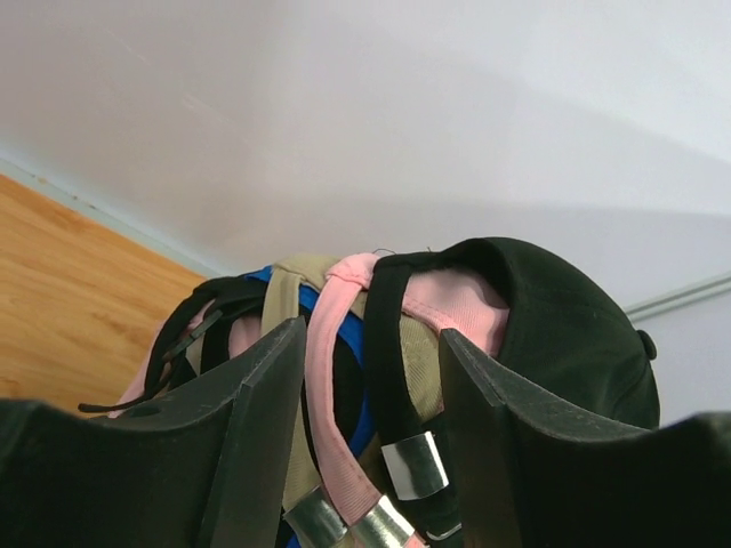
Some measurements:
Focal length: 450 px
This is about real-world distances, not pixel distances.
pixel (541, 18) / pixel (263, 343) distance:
48.4 centimeters
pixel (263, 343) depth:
11.8 centimeters
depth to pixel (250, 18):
43.6 centimeters
